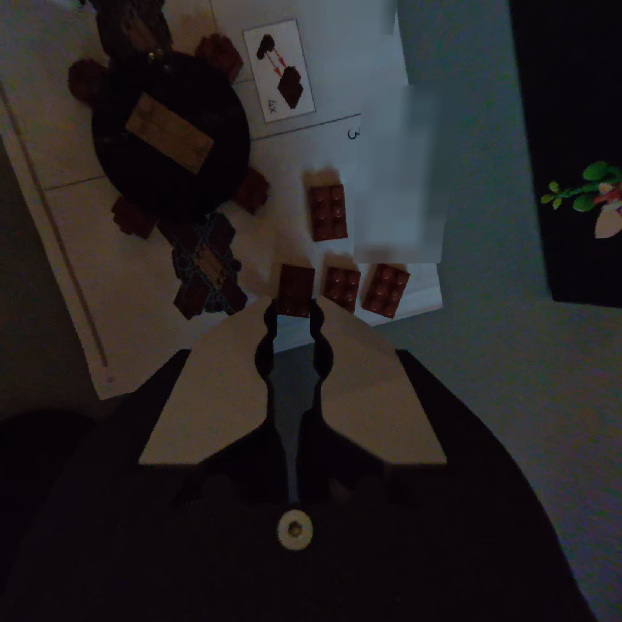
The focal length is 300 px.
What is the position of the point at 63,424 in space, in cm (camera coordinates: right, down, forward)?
(-11.9, 5.5, 13.6)

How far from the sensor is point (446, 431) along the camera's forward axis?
70 mm

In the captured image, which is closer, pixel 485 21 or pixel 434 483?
pixel 434 483

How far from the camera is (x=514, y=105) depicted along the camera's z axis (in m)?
0.15

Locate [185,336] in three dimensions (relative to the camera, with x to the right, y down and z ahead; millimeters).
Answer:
(-62, 13, 143)

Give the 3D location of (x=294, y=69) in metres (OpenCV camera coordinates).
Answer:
(-0.008, -0.104, 0.136)

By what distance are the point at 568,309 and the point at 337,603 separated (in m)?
0.19

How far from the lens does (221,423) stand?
6.9 centimetres

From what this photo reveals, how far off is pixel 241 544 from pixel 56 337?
144 millimetres

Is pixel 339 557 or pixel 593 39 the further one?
pixel 593 39

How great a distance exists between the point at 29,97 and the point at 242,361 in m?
0.15

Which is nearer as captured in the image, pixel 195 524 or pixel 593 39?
pixel 195 524

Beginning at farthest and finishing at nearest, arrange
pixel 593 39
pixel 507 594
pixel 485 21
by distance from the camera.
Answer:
pixel 485 21
pixel 593 39
pixel 507 594

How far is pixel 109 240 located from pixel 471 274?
175 millimetres

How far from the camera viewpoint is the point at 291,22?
13.3 cm

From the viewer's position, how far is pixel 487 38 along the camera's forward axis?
0.14 meters

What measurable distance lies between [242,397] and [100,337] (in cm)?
10.4

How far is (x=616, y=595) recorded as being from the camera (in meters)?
0.20

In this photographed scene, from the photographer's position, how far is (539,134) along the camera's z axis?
5.70 inches

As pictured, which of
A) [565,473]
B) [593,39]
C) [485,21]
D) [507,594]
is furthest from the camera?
[565,473]

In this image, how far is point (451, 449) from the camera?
0.07 meters

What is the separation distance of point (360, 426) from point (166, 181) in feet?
0.40

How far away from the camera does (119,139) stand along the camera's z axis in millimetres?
122
